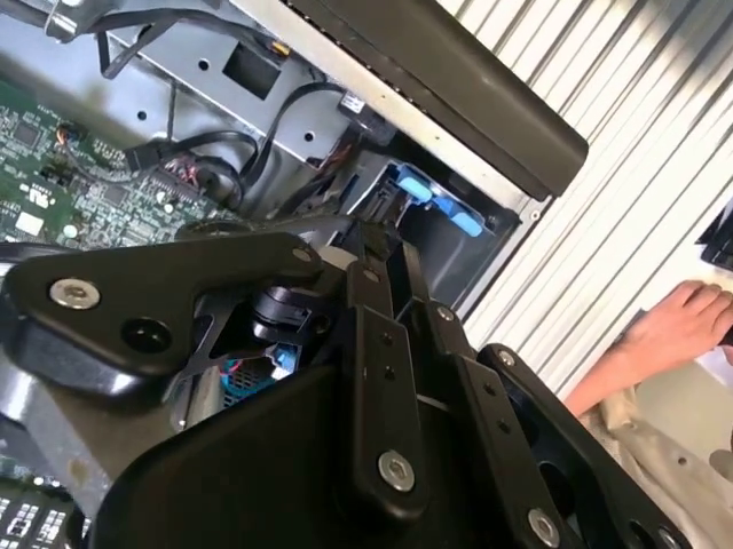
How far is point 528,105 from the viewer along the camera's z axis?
193 mm

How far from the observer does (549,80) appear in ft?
1.192

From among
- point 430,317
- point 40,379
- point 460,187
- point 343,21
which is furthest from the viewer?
point 460,187

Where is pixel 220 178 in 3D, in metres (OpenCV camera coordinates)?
(-0.102, -0.067, 0.318)

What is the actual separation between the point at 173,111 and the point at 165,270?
24.0cm

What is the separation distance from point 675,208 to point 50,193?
0.525 m

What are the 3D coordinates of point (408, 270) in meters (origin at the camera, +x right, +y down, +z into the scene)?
(0.013, -0.001, 0.139)

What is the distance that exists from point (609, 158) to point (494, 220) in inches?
9.78

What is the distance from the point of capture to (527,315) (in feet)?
1.444

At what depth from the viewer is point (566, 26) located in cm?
35.2

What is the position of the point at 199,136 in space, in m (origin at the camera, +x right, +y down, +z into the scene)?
(-0.107, -0.089, 0.292)

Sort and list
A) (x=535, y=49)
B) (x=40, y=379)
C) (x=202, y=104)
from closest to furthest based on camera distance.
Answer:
(x=40, y=379), (x=202, y=104), (x=535, y=49)

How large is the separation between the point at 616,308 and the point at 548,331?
0.262 feet

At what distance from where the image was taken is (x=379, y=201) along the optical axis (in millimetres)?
210

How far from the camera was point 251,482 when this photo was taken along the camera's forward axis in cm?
6.0

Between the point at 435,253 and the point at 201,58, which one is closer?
the point at 201,58

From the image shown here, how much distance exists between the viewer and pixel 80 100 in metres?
0.289

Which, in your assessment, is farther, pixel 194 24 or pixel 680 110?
pixel 680 110

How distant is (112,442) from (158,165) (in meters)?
0.274

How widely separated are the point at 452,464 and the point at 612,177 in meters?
0.406

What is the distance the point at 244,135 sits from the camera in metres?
0.300

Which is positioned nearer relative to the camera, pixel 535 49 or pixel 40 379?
pixel 40 379

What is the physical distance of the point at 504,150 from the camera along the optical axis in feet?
0.635
